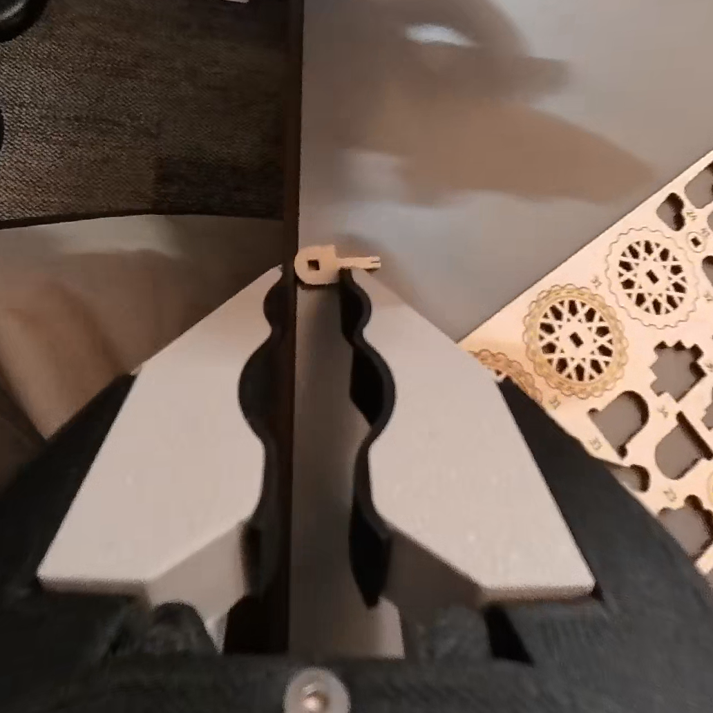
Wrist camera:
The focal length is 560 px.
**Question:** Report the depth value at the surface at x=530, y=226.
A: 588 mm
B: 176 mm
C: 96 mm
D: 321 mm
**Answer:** B

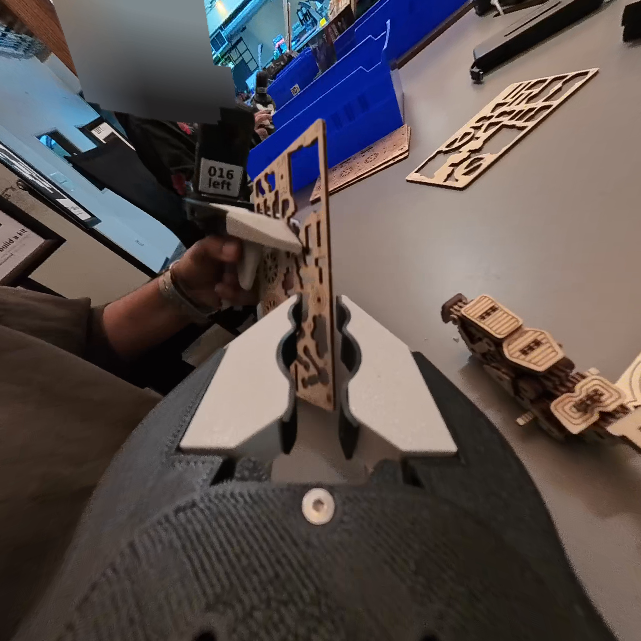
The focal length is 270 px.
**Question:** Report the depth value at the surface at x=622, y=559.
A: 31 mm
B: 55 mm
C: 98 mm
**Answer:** C

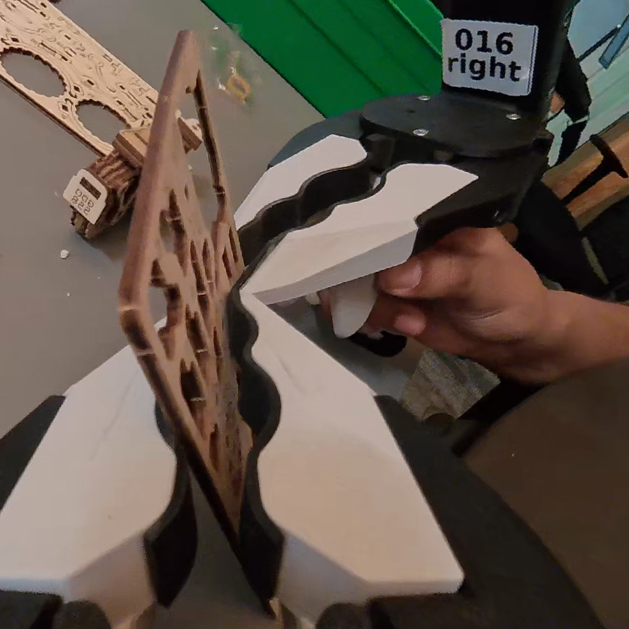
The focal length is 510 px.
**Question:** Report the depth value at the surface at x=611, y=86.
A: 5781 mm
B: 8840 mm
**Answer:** A

